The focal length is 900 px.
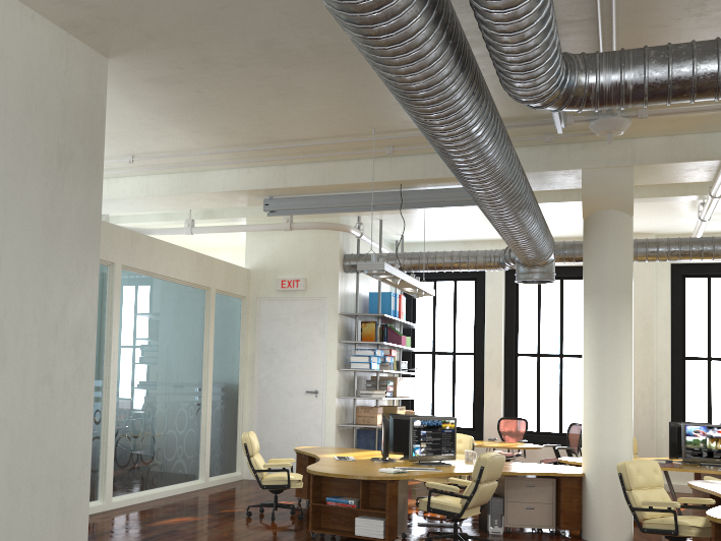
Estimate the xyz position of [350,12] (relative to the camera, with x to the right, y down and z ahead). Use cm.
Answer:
(-6, -117, 424)

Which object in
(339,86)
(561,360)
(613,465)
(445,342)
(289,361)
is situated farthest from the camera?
(445,342)

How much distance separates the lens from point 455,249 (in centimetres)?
1815

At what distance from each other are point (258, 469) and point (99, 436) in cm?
197

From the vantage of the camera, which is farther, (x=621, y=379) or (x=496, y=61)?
(x=621, y=379)

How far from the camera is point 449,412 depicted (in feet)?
78.0

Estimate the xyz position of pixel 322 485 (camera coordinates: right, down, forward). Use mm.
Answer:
(-400, 2319, 9767)

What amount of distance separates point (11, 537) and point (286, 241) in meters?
9.27

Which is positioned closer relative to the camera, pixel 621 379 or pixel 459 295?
pixel 621 379

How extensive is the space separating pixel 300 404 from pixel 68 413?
7866 millimetres

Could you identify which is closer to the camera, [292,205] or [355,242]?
[292,205]

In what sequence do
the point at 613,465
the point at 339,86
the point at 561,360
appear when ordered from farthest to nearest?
the point at 561,360, the point at 613,465, the point at 339,86

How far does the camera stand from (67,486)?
6997mm

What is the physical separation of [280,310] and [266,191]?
3.47 metres

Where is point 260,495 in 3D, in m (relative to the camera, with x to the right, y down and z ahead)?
(-1.40, 3.22, 12.78)

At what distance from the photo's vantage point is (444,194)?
38.4 feet

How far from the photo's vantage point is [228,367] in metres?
14.4

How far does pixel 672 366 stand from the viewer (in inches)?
675

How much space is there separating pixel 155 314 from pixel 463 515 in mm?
4978

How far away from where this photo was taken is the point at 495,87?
29.2 feet

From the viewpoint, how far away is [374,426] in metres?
14.6

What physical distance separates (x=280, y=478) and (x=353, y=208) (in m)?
3.64

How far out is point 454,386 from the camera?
1813 centimetres
